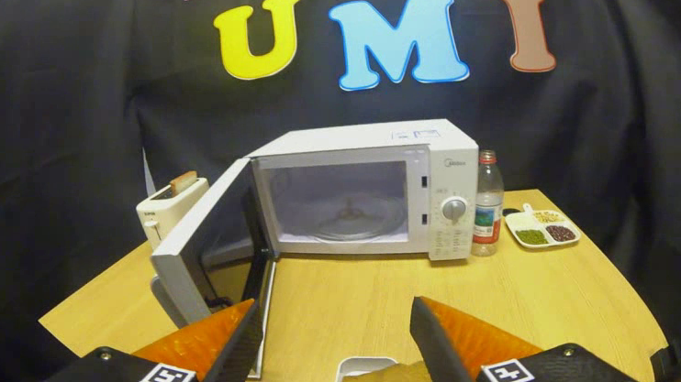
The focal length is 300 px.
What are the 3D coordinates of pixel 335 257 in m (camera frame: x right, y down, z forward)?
(-0.010, 0.148, 0.565)

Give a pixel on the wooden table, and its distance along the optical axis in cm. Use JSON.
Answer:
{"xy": [347, 294], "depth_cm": 46.2}

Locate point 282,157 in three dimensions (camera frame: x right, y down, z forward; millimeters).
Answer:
(-98, -66, 499)

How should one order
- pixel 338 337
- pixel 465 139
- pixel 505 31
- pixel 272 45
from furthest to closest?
pixel 272 45 > pixel 505 31 > pixel 465 139 > pixel 338 337

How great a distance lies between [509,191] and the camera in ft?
2.443

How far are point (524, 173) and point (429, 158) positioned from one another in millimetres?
475

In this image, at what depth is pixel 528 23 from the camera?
0.557 m

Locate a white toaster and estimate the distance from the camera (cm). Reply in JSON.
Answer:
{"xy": [171, 204], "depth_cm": 58.8}

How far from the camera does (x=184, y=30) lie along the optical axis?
83.2cm

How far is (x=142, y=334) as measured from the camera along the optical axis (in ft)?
1.269

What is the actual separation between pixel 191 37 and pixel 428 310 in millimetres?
1140

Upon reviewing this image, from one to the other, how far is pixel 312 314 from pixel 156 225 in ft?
1.403

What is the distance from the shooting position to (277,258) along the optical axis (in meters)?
0.584

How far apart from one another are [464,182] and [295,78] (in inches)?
24.05

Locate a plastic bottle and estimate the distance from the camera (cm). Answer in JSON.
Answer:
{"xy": [488, 201], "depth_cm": 46.8}

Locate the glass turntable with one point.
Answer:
[348, 225]

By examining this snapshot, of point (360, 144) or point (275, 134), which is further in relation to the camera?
point (275, 134)

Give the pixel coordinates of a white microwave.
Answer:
(374,184)

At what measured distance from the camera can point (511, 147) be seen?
0.708 metres

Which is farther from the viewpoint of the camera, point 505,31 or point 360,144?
point 505,31

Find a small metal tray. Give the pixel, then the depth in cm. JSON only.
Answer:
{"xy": [354, 369], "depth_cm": 31.0}

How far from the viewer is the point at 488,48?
624mm

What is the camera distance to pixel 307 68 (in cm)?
78.8
